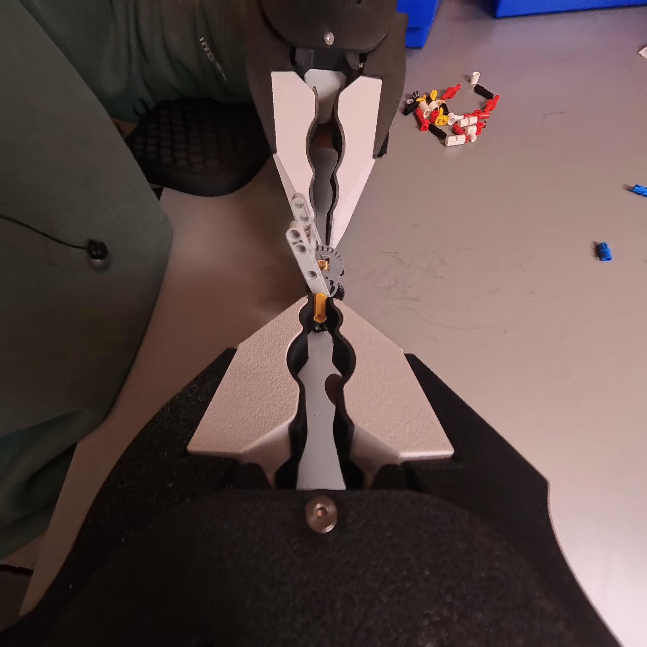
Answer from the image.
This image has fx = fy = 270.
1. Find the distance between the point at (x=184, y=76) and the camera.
About 289 millimeters.
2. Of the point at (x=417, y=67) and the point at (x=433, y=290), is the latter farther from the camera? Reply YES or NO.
NO.
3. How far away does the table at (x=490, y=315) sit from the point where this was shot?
About 196 millimeters.
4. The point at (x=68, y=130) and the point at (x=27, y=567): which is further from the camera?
The point at (x=27, y=567).
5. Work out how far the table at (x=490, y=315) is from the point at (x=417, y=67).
About 323 millimeters.
